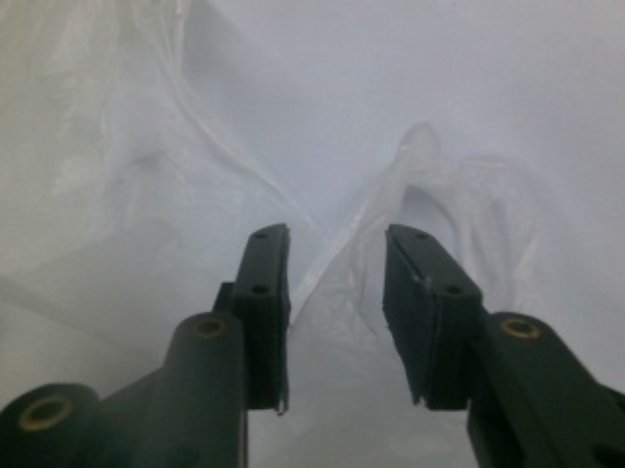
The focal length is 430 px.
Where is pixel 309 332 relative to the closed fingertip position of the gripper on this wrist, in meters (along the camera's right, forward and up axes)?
(-0.007, 0.031, -0.027)

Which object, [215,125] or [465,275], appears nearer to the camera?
[465,275]

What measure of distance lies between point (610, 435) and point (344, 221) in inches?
4.70

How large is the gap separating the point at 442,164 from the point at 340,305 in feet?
0.22

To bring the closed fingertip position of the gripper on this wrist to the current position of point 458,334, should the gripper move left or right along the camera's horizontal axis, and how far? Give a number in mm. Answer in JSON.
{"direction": "right", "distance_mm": 20}

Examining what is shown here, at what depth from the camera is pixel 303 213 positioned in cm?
16.9

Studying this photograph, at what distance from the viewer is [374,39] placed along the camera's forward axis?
19.2 centimetres

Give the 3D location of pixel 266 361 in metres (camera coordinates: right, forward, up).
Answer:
(-0.008, 0.077, -0.023)

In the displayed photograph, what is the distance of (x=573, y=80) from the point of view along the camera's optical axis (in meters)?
0.17

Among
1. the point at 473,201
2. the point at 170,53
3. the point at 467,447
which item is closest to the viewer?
the point at 467,447

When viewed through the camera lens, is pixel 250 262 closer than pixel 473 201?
Yes

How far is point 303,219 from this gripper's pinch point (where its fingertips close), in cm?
5.8

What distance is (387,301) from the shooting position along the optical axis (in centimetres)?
10.7

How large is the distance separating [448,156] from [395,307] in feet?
0.30

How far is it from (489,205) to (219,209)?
0.10m

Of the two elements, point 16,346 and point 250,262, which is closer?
point 250,262

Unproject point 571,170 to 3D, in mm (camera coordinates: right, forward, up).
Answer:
(94, 156, 23)

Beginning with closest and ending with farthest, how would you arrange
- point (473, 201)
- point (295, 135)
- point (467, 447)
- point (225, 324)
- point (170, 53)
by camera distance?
point (225, 324)
point (467, 447)
point (473, 201)
point (295, 135)
point (170, 53)

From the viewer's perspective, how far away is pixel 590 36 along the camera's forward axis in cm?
17.3

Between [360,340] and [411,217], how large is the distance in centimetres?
5.1

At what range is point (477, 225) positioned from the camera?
0.15 metres

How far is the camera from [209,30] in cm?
21.3

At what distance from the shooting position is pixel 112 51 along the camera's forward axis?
21.0 cm

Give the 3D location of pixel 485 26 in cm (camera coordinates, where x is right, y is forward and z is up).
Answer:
(7.4, 18.3, 8.9)

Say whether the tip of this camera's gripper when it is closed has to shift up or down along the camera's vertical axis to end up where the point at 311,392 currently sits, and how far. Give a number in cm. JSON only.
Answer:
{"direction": "down", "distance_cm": 4.3}

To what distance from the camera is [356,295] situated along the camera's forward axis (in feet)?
0.48

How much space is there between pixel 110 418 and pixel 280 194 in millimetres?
122
